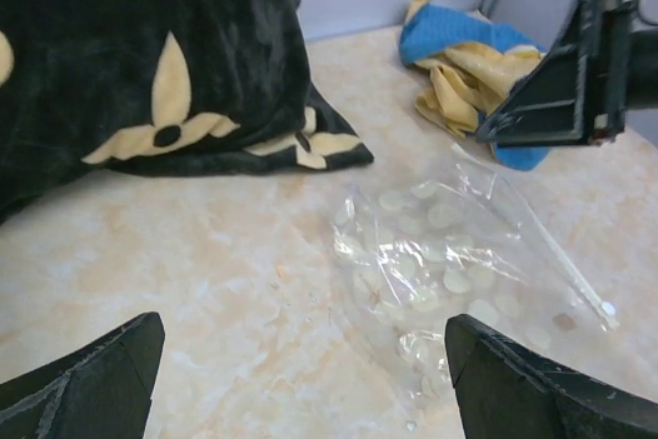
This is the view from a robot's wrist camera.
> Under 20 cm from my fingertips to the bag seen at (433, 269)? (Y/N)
N
